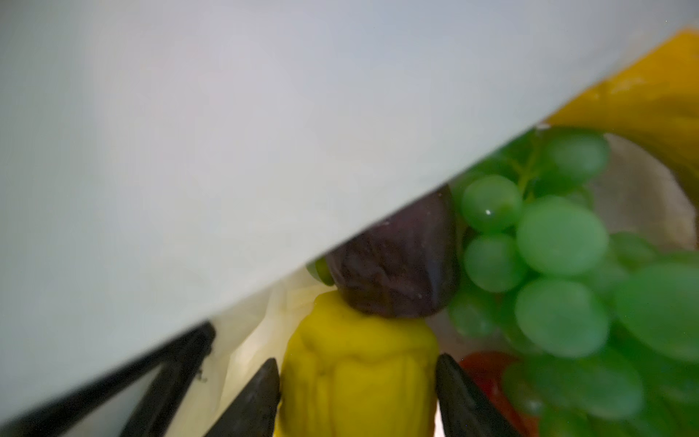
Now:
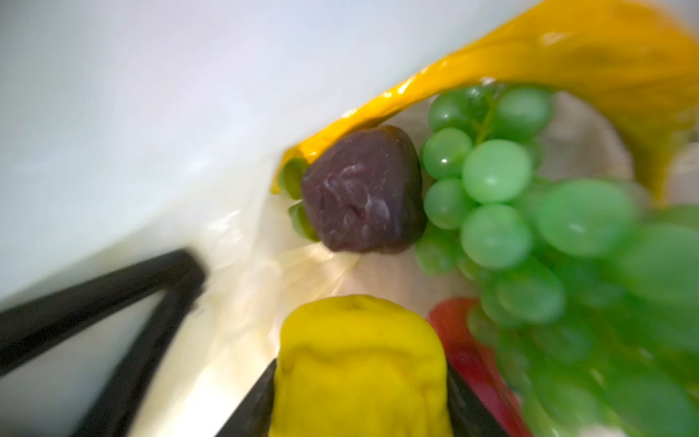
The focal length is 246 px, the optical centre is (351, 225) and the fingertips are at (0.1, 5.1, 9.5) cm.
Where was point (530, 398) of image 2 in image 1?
out of view
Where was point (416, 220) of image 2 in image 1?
[452, 278]
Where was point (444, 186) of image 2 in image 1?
[489, 242]
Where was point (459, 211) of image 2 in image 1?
[507, 273]
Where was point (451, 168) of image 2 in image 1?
[497, 221]
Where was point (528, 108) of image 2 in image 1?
[585, 158]
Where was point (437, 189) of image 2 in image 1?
[479, 244]
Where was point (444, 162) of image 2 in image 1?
[488, 214]
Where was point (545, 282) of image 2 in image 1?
[622, 374]
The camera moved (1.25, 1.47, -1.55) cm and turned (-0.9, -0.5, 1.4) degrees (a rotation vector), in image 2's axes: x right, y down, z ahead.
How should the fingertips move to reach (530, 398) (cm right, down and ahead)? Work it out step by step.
In image 1: out of view, so can't triangulate
Depth by eye ≈ 9.3 cm
Right of the camera ≈ 6.8 cm
Down from the camera ≈ 6.1 cm
From the fingertips = (right, down, depth) − fingertips = (6.8, 6.1, 9.3) − (0.1, 5.1, 9.5) = (6.7, 1.0, -0.2) cm
Would closing now pinch that exact spot? no
